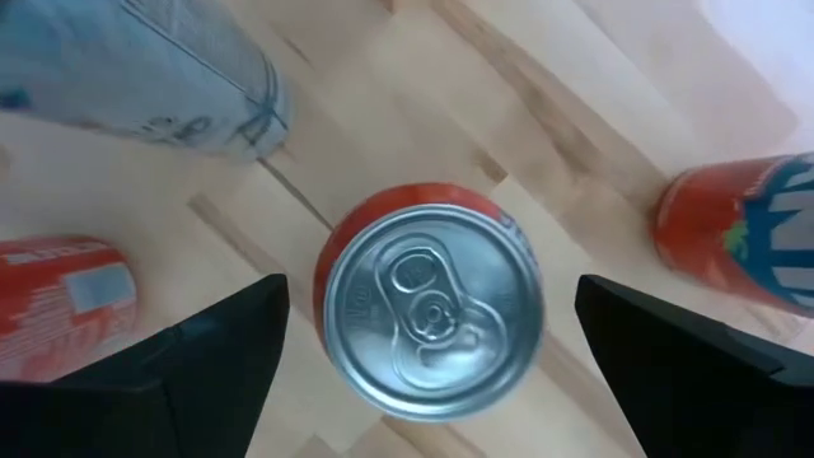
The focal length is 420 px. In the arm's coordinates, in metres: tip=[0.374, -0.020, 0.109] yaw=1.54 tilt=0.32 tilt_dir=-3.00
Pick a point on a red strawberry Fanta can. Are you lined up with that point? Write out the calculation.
Red strawberry Fanta can: at (733, 228)
Where the gripper would land: (446, 296)
Offset right in the image: about 0.119 m
Offset up in the image: about 0.016 m
Image right, in the arm's axes = (cos(yaw), sin(yaw)) = (cos(1.54), sin(1.54)) = (0.031, 1.000)
Image up, in the arm's axes = (-sin(yaw), cos(yaw)) = (-1.000, 0.031)
Move = offset right * image right + offset up * image up = 0.119 * (0.031, 1.000) + 0.016 * (-1.000, 0.031) = (-0.012, 0.119) m
Target = tip + move = (0.374, -0.020) + (-0.012, 0.119) = (0.362, 0.099) m
Length of the move = sqrt((-0.012)^2 + 0.119^2) = 0.120 m
Lined up (within 0.02 m)? 0.120 >= 0.02, so no
